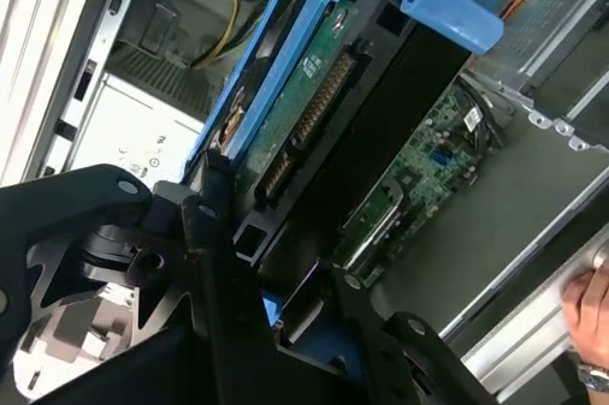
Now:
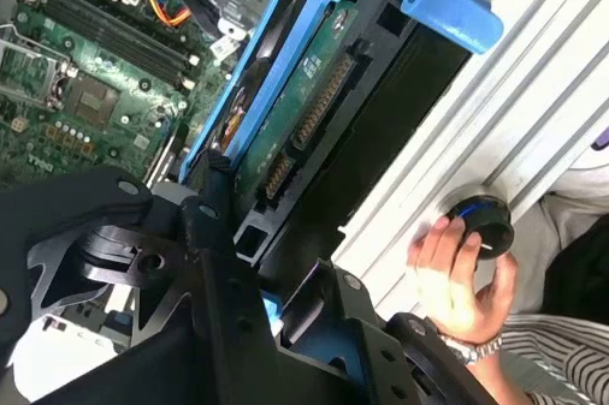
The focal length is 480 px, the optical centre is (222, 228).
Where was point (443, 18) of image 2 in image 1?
moved
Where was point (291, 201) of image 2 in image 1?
moved
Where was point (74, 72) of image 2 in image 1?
hidden
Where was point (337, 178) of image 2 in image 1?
moved
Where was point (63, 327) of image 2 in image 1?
hidden
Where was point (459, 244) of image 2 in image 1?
out of view
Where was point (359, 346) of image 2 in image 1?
on the gripper
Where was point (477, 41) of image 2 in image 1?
moved
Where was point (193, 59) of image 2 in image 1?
hidden
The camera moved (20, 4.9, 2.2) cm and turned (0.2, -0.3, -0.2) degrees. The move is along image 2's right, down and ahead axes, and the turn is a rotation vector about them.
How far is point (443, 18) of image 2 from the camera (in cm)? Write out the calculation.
Match in image 1: it moved, so can't triangulate
Estimated depth ≈ 10.0 cm
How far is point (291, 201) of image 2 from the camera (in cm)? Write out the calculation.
Match in image 1: it moved, so can't triangulate
Estimated depth ≈ 12.9 cm
